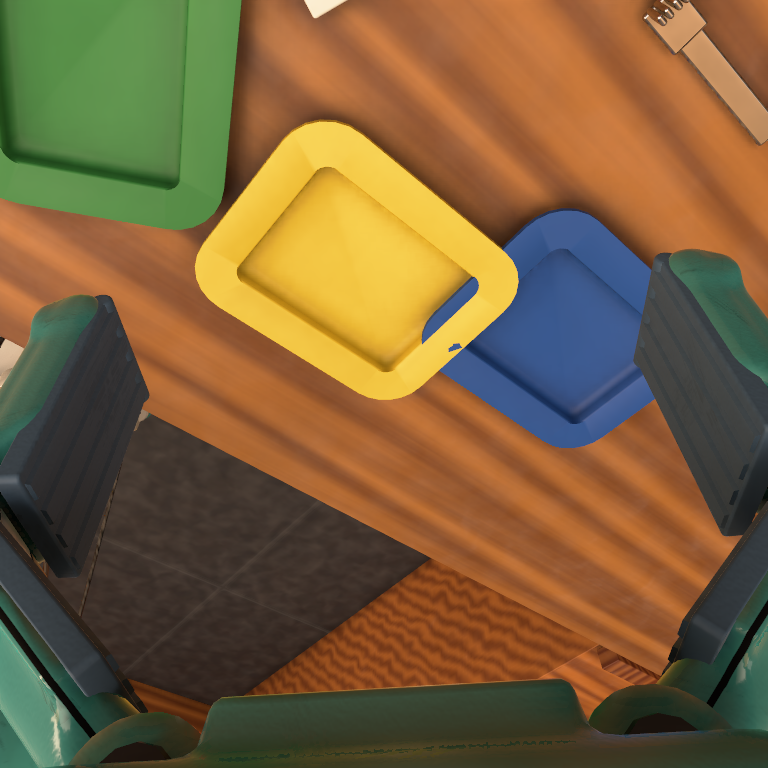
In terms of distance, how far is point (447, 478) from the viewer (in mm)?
702

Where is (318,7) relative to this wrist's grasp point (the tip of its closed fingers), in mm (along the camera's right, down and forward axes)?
(-38, -209, 283)

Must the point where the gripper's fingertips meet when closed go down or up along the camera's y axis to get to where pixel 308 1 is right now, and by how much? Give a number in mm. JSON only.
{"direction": "up", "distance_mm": 211}

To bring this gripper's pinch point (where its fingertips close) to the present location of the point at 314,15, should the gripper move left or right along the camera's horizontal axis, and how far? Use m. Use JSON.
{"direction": "left", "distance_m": 0.041}

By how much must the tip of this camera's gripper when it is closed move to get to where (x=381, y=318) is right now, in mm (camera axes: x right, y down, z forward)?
(-2, -41, 438)

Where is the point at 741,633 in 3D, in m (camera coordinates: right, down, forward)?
(0.037, 0.026, 0.074)

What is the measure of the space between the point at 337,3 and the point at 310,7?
16mm

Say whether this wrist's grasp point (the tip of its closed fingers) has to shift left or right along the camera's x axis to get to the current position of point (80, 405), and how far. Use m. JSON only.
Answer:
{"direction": "left", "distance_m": 0.048}

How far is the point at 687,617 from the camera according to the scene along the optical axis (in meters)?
0.077

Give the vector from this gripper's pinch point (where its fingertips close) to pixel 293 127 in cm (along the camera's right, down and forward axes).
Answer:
(-6.1, -16.0, 34.4)

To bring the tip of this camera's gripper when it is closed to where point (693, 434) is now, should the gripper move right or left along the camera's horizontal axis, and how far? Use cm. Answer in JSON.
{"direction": "right", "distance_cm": 4.9}

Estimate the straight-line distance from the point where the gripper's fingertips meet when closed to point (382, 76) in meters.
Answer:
0.376

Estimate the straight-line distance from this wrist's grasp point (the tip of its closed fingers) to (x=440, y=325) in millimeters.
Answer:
431

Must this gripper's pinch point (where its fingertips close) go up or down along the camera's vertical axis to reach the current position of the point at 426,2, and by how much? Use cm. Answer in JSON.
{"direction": "up", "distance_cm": 22.1}

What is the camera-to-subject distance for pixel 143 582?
194.6cm

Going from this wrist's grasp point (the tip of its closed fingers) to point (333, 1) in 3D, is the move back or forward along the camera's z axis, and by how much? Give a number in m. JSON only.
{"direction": "forward", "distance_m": 0.281}

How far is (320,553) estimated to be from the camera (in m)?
1.906

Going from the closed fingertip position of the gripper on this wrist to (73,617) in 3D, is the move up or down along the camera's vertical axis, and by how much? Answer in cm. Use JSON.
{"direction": "down", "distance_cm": 3.8}
